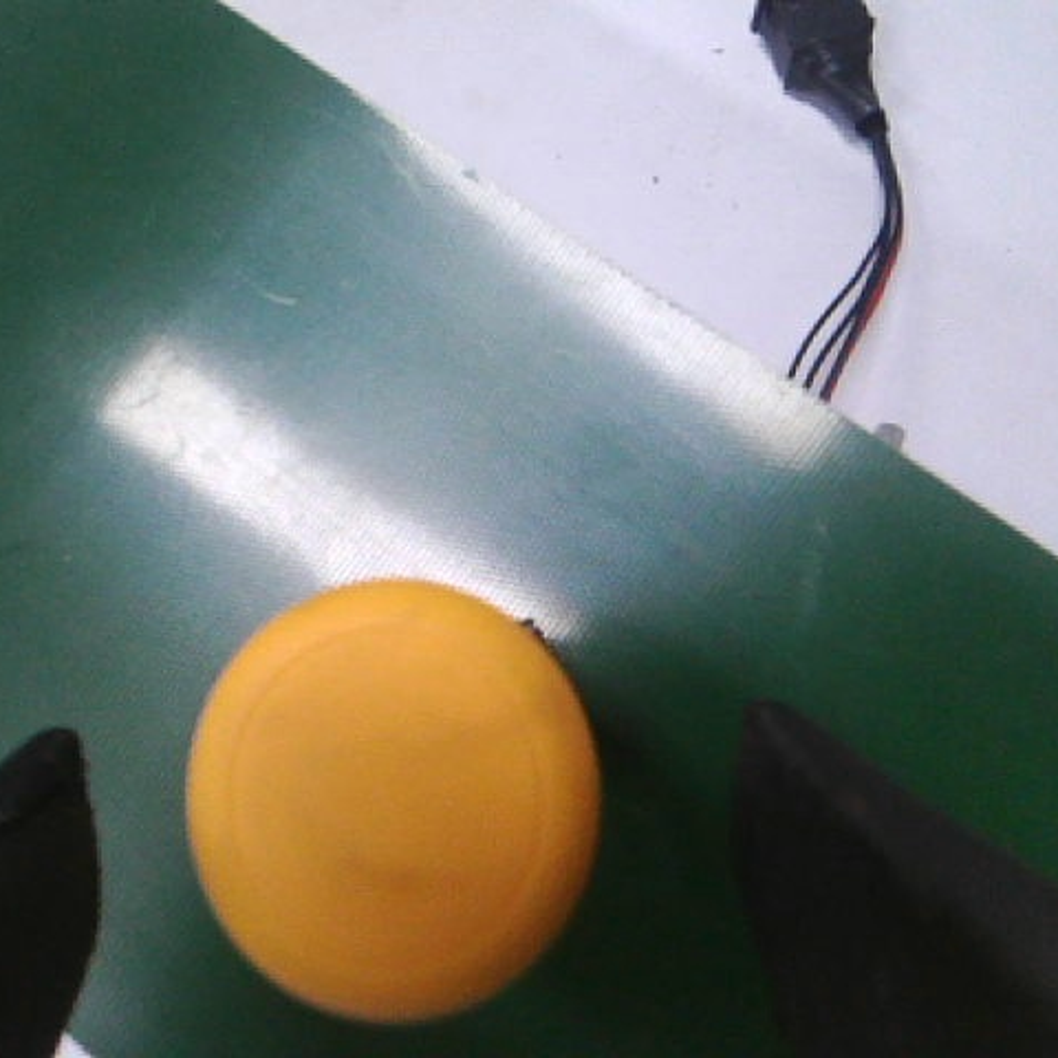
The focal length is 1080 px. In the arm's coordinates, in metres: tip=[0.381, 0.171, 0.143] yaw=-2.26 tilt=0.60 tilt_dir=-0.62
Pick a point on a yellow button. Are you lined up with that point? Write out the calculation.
Yellow button: at (395, 770)
Going straight down, the gripper lands at: (428, 801)
Gap right in the image ≈ -0.003 m
Gap up in the image ≈ 0.004 m
Image right, in the arm's axes = (cos(yaw), sin(yaw)) = (cos(-2.26), sin(-2.26)) = (-0.636, -0.772)
Image up, in the arm's axes = (-sin(yaw), cos(yaw)) = (0.772, -0.636)
Move = gap right × image right + gap up × image up = -0.003 × (-0.636, -0.772) + 0.004 × (0.772, -0.636) = (0.005, 0.000) m
New position = tip + move = (0.381, 0.171) + (0.005, 0.000) = (0.386, 0.171) m
Length of the move = √(0.005² + 0.000²) = 0.005 m
Lined up (within 0.02 m)? 0.005 < 0.02, so yes
